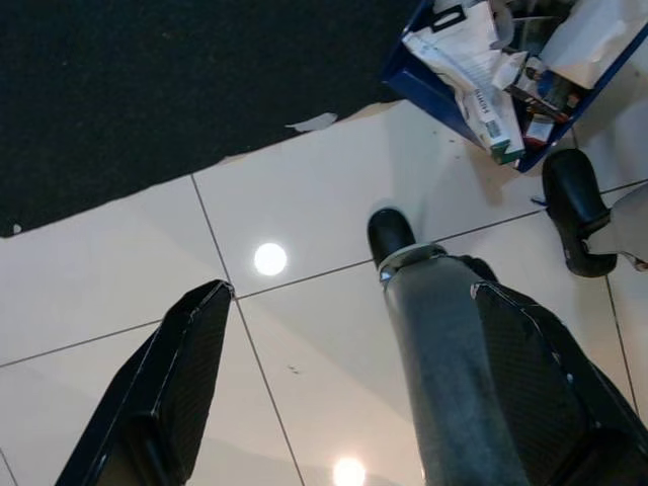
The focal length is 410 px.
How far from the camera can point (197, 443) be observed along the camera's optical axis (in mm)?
85

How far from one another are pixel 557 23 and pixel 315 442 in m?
0.748

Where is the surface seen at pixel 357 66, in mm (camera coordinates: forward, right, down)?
(616, 47, -263)

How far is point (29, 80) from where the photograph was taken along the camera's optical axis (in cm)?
70.5

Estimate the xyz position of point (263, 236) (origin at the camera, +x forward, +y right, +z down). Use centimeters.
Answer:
(68.3, -10.4, -0.9)

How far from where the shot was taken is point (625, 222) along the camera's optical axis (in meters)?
0.484

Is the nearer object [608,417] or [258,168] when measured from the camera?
[608,417]

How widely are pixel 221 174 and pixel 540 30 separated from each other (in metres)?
0.505

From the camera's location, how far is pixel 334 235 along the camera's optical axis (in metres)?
0.667

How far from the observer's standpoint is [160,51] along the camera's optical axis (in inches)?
25.96

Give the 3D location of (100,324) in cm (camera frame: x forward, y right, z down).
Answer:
(75.4, -41.6, 15.2)

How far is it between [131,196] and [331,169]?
13.77 inches

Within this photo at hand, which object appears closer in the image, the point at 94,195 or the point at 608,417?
the point at 608,417

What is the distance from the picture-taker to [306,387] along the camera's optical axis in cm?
71.5

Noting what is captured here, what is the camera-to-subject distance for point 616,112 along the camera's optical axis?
574 millimetres

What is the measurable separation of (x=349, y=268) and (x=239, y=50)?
386 mm

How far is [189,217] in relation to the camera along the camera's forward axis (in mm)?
696

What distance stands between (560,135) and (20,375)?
100.5cm

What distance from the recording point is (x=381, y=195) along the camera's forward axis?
64.7 cm

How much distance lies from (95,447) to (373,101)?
619 millimetres
